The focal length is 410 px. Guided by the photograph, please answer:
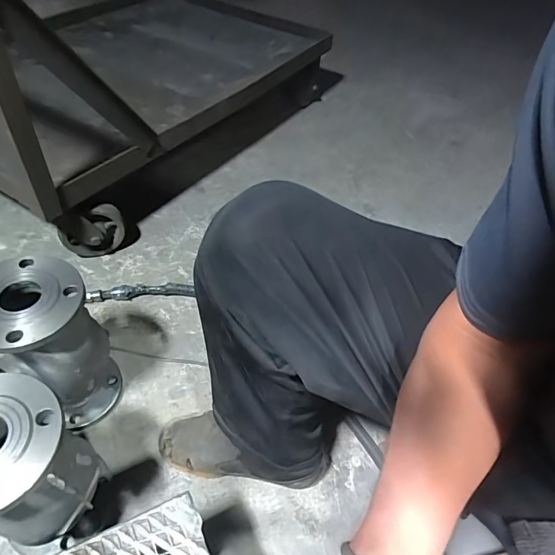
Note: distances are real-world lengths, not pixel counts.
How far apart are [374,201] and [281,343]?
3.160ft

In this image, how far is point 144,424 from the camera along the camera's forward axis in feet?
2.29

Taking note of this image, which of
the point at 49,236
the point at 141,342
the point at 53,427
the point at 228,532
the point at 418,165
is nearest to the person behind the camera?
the point at 53,427

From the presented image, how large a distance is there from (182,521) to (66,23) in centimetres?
155.8

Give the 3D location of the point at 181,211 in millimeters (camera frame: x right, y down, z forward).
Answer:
(-257, -174, 1098)

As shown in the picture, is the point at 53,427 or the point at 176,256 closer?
the point at 53,427

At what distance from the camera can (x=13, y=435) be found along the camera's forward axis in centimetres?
40.4

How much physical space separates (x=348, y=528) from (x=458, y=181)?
1100 mm

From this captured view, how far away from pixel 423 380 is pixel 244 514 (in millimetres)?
450

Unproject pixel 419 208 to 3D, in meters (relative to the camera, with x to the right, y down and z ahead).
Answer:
(0.415, -0.199, 1.249)

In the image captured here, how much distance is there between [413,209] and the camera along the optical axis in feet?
4.08

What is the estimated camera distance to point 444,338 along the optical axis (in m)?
0.33

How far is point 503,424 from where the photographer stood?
32.3cm

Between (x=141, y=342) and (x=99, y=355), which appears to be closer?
(x=99, y=355)

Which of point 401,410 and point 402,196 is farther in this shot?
point 402,196

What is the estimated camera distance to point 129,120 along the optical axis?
2.684ft

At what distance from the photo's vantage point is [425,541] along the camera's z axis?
284 millimetres

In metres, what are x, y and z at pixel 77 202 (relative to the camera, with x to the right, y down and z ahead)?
(-0.392, -0.145, 0.799)

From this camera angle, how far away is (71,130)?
954 millimetres

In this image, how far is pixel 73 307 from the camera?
0.52 meters

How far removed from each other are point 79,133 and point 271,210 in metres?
0.80

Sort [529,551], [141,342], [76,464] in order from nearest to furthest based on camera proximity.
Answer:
[529,551], [76,464], [141,342]

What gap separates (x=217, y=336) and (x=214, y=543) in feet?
1.19
